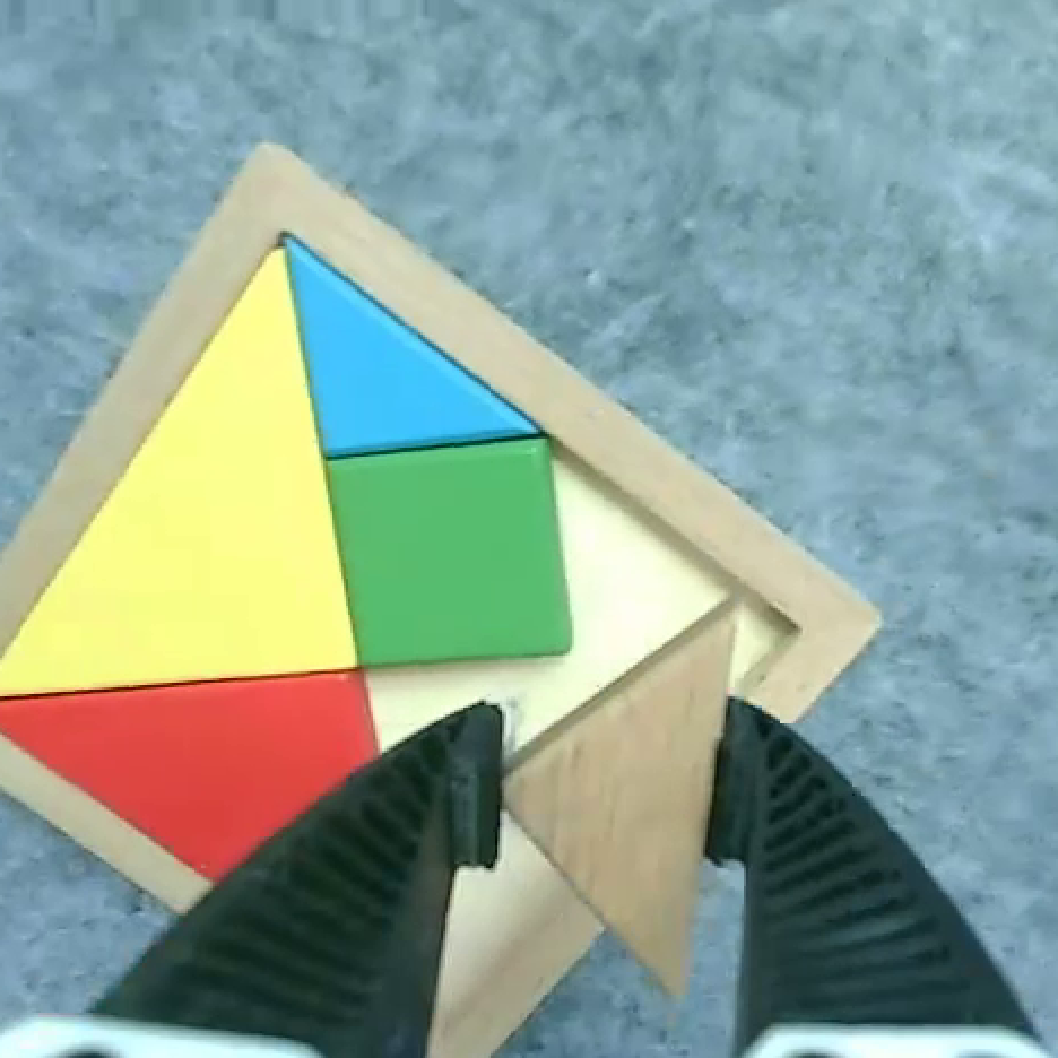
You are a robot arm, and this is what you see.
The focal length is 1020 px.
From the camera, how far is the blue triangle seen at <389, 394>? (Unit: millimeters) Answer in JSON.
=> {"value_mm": 160}
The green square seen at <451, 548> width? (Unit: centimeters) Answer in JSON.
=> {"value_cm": 3.6}
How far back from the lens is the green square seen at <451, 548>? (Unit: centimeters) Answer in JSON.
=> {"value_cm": 16.5}
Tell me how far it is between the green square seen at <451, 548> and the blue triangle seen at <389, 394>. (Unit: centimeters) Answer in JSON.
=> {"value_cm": 2.6}
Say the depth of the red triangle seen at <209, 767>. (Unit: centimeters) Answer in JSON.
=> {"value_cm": 17.8}
